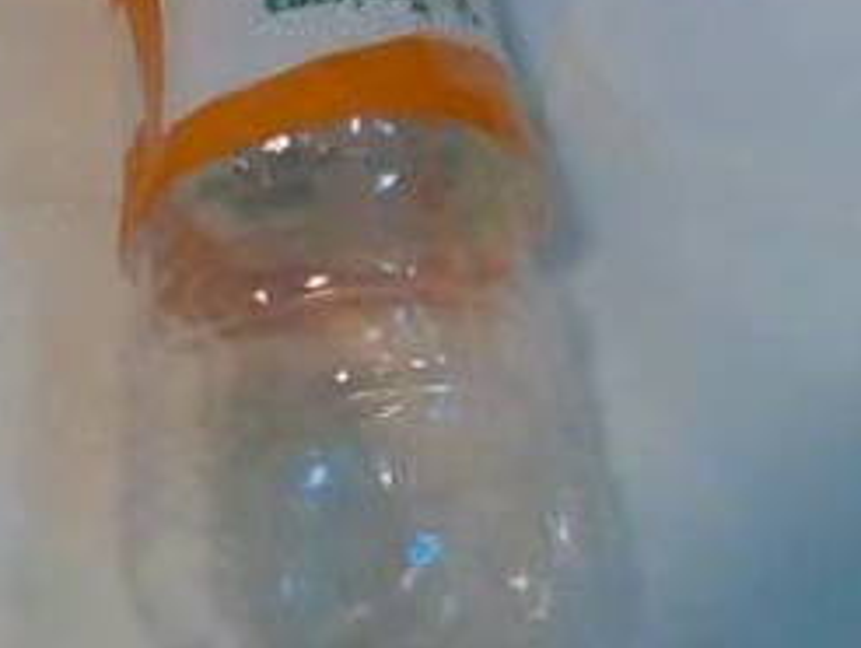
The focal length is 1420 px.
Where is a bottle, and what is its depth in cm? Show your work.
Location: (362, 471)
Edges: (137, 290), (538, 263)
Size in pixels = √((538 - 137)² + (290 - 263)²) = 402 px
True size ≈ 5.2 cm
Distance = focal length × true size / size in pixels = 1420 × 5.2 / 402 = 18.4 cm
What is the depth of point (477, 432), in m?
0.180
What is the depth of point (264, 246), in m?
0.163
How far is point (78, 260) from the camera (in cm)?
20.5
